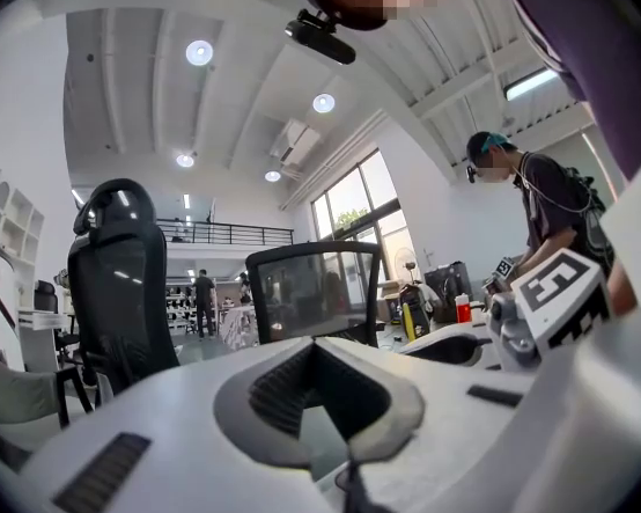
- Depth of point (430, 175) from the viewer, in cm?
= 299.7
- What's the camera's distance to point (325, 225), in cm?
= 570.1
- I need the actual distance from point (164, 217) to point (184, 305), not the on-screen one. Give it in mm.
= 2564
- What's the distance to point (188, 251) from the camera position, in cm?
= 398.5
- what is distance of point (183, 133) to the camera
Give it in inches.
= 127.4
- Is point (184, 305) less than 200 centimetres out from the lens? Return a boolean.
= false
